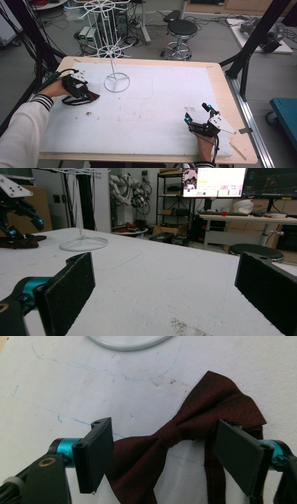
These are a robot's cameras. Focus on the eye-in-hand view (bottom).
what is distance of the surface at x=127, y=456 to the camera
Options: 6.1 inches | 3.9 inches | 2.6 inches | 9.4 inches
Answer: 3.9 inches
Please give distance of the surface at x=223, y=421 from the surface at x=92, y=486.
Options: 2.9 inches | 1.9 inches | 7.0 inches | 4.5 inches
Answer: 2.9 inches
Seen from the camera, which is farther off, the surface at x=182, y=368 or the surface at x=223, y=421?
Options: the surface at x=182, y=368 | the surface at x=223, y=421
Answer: the surface at x=182, y=368
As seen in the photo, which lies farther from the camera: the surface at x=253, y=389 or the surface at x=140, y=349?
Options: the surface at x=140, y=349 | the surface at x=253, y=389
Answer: the surface at x=140, y=349
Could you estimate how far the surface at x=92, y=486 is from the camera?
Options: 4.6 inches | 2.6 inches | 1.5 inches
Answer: 2.6 inches
